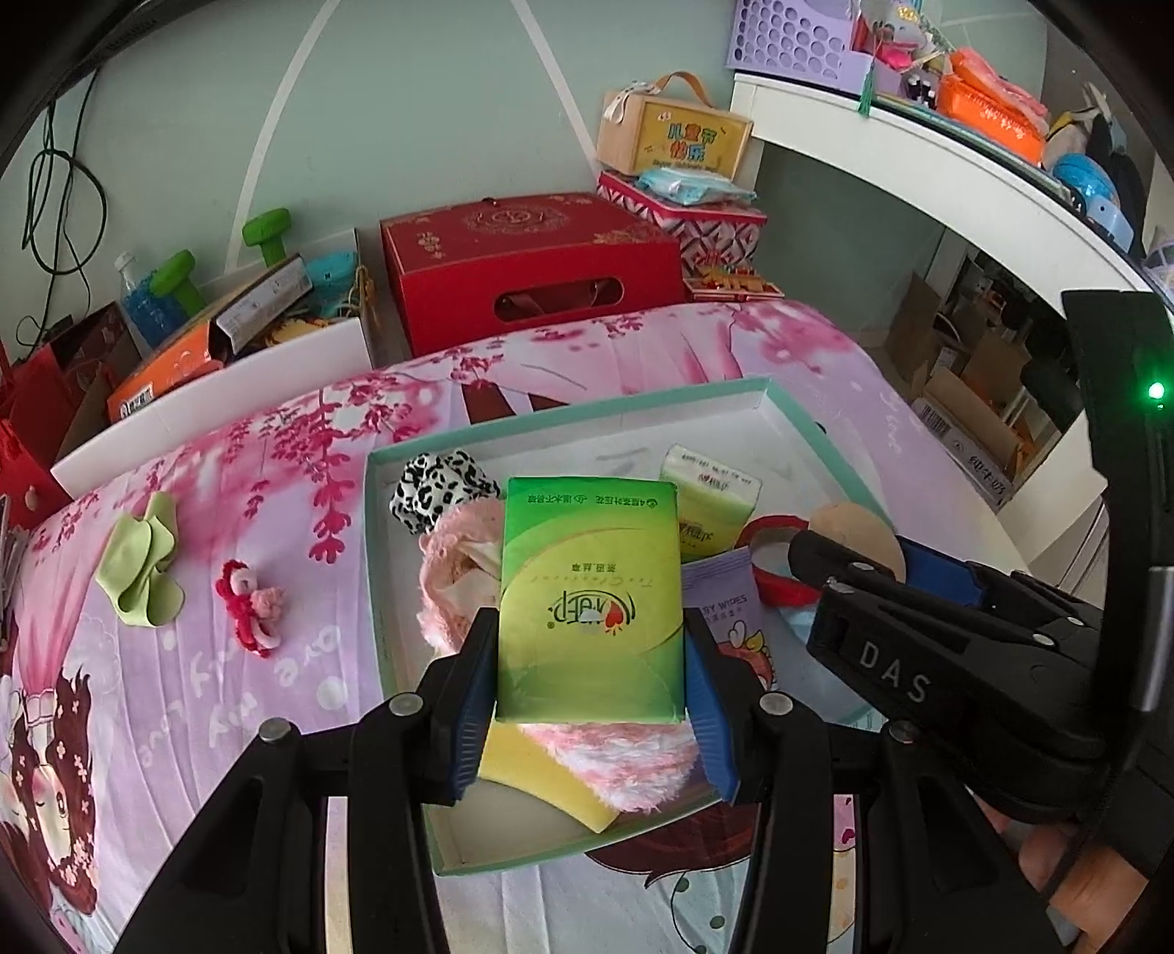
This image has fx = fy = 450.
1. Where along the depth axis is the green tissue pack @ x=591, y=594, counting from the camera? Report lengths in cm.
10.5
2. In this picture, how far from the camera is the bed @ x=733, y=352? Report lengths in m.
0.369
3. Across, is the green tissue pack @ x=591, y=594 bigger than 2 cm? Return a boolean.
True
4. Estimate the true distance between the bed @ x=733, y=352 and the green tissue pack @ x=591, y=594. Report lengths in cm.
33.3
